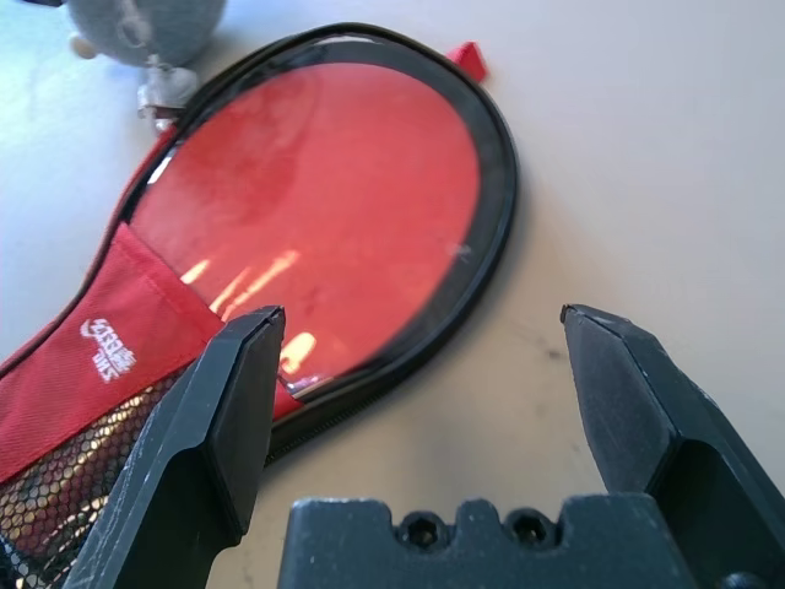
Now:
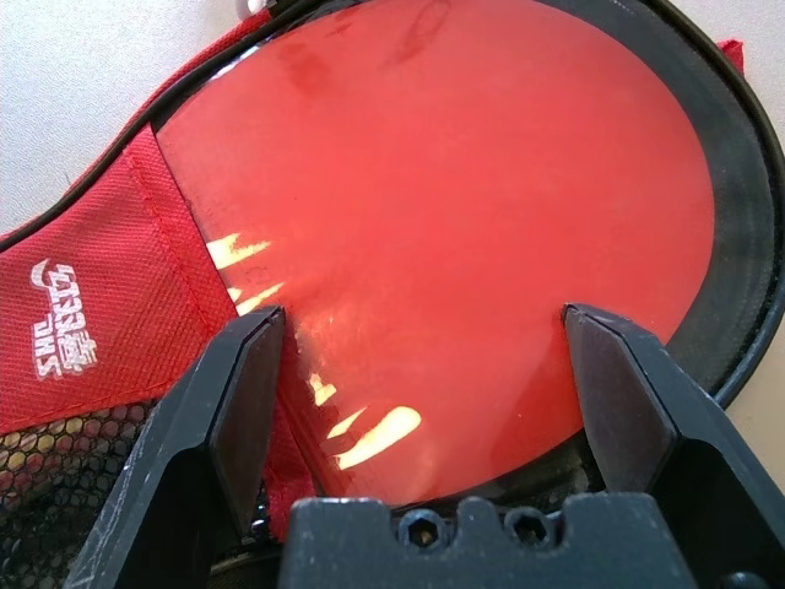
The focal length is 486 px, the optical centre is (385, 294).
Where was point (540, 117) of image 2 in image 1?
[365, 145]
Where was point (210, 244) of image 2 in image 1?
[183, 277]
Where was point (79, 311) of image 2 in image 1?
[116, 339]
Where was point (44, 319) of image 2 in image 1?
[98, 352]
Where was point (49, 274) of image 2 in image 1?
[92, 327]
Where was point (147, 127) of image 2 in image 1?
[122, 222]
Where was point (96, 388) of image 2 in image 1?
[140, 375]
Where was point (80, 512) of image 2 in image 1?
hidden
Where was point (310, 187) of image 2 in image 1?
[236, 227]
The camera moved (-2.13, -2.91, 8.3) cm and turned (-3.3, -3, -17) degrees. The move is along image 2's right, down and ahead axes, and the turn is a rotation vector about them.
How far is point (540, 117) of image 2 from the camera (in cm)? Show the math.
In image 1: (365, 145)
Lens distortion: small
Corrected for the turn = (365, 145) rotated by (3.3, 3, 17) degrees = (440, 118)
Disparity in x = 440 − 540 = -100 px
Pixels from centre = 440 − 385 = 55 px
Depth = (focal length × move right − pixels from centre × move ahead) / disparity = (486 × (-2.13) − 55 × 8.3) / (-100) = (-1035.18 − 456.5) / (-100) = -1491.68 / (-100) = 14.9 cm
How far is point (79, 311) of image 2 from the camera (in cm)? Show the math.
In image 1: (116, 339)
Lens distortion: small
Corrected for the turn = (116, 339) rotated by (3.3, 3, 17) degrees = (150, 236)
Disparity in y = 236 − 311 = -75 px
Pixels from centre = 236 − 294 = -58 px
Depth = (focal length × move down − pixels from centre × move ahead) / disparity = (486 × (-2.91) − (-58) × 8.3) / (-75) = (-1414.26 − (-481.4)) / (-75) = -932.86 / (-75) = 12.4 cm
